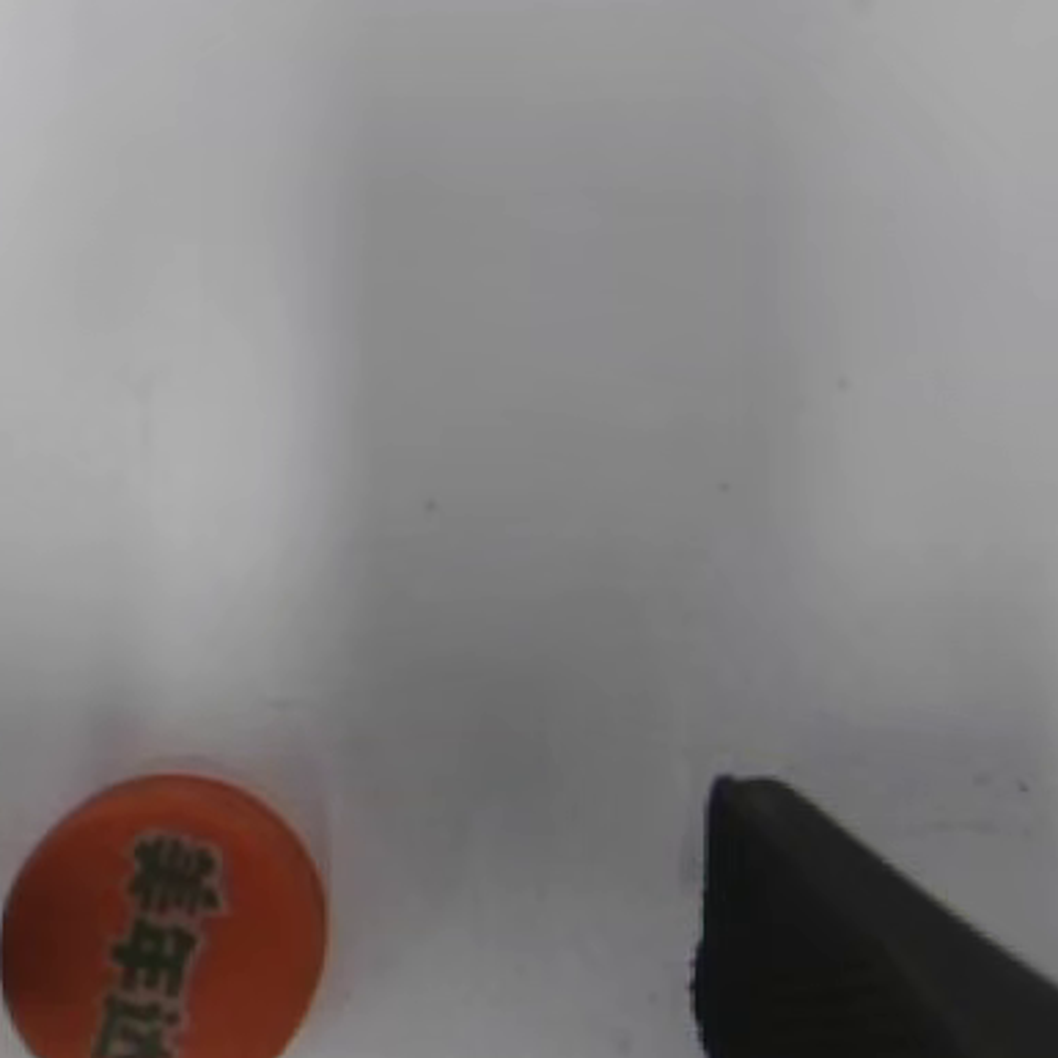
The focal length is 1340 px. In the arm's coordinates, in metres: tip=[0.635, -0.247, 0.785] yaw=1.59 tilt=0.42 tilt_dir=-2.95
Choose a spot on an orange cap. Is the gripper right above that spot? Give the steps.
Orange cap: at (163, 927)
Where the gripper would land: (347, 892)
Offset right in the picture ≈ -0.014 m
Offset up in the picture ≈ 0.000 m
Picture right, in the arm's axes = (cos(yaw), sin(yaw)) = (cos(1.59), sin(1.59)) = (-0.019, 1.000)
Picture up, in the arm's axes = (-sin(yaw), cos(yaw)) = (-1.000, -0.019)
Move = offset right · picture right + offset up · picture up = -0.014 · (-0.019, 1.000) + 0.000 · (-1.000, -0.019) = (0.000, -0.014) m
Target = tip + move = (0.635, -0.247) + (0.000, -0.014) = (0.635, -0.261) m
Distance to move = √(0.000² + (-0.014)²) = 0.014 m
Lined up (within 0.02 m)? 0.014 < 0.02, so yes
